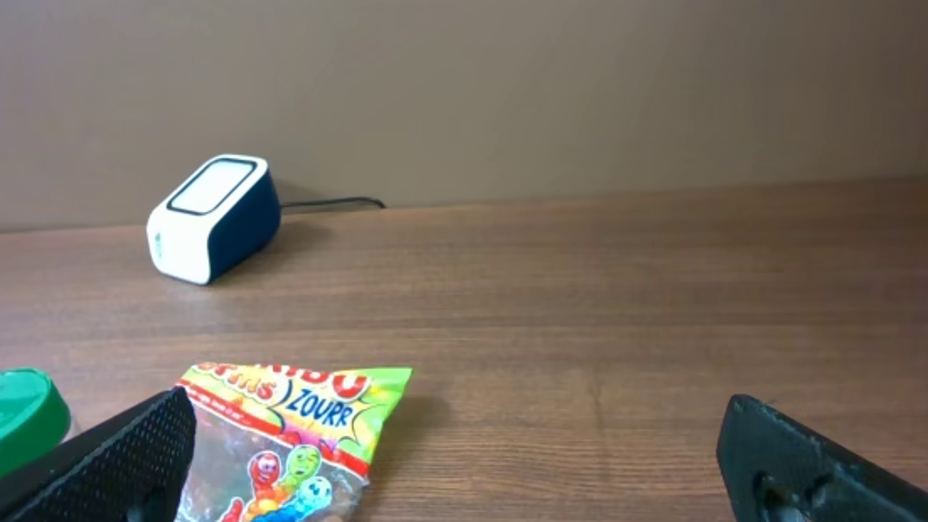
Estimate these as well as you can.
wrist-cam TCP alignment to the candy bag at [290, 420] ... 0.09 metres to the left, 0.15 metres down
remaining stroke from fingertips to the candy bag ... 0.15 metres
